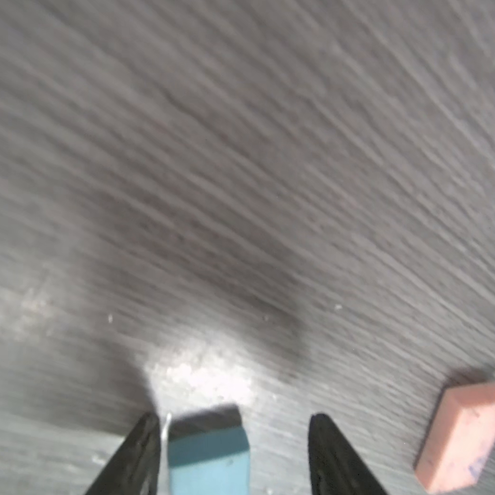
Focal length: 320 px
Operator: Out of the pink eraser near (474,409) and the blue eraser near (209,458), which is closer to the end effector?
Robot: Between the blue eraser near (209,458) and the pink eraser near (474,409), the end-of-arm tool is nearest to the blue eraser.
